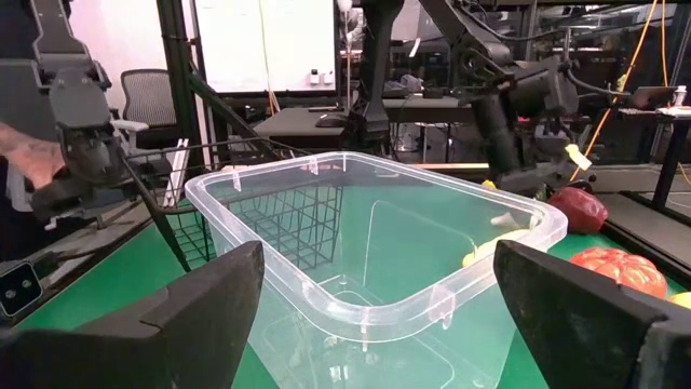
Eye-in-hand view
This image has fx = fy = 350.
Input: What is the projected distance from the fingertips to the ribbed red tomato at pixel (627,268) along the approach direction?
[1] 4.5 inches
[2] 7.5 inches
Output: [2]
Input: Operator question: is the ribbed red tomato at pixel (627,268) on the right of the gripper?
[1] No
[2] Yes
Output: [2]
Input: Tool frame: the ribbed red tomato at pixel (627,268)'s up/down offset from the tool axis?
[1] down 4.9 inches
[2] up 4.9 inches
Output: [1]
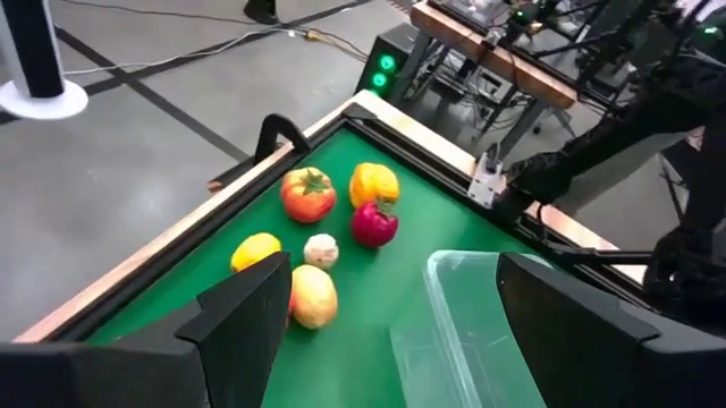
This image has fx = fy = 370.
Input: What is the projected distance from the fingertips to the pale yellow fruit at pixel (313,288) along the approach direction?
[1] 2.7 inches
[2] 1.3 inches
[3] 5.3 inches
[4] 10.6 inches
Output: [4]
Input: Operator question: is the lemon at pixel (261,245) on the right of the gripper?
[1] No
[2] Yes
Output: [1]
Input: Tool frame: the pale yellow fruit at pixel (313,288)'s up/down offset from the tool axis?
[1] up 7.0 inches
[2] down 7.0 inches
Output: [2]
